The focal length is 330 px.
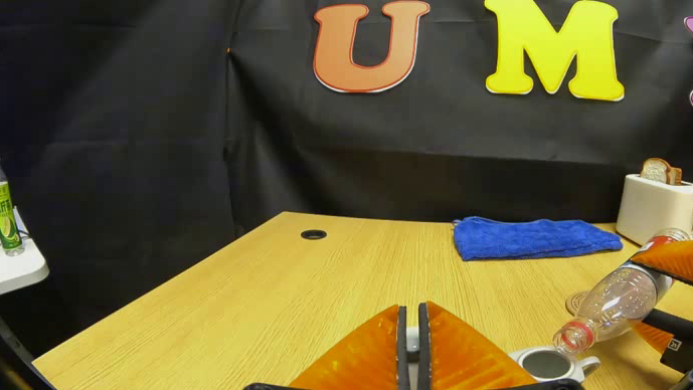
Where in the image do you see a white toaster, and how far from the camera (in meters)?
[663, 205], 0.357 meters

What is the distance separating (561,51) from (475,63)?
207 millimetres

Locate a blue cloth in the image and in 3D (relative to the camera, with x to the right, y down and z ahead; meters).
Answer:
(534, 237), at (0.338, 0.096, 0.504)

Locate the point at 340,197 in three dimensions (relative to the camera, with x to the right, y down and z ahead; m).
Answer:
(-0.015, 0.007, 0.770)

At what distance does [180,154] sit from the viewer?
2.309 ft

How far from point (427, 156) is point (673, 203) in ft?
1.713

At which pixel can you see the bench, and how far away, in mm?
[257, 300], 384 mm

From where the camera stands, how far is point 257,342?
297 millimetres

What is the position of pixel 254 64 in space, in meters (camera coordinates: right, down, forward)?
(-0.262, -0.381, 0.763)

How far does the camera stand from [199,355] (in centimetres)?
26.2

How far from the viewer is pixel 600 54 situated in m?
0.470

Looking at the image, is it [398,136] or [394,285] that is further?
[398,136]

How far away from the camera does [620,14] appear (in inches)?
16.39

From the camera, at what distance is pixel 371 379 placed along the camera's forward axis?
0.092 metres

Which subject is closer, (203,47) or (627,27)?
(627,27)

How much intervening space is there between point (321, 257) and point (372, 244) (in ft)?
0.345

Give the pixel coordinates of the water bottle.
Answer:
(615, 300)

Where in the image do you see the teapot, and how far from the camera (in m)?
[546, 364], 0.173 m

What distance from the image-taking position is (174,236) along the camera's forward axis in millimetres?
707

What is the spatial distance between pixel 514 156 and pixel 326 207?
467 mm

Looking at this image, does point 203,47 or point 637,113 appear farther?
point 203,47

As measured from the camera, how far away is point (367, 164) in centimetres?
72.1
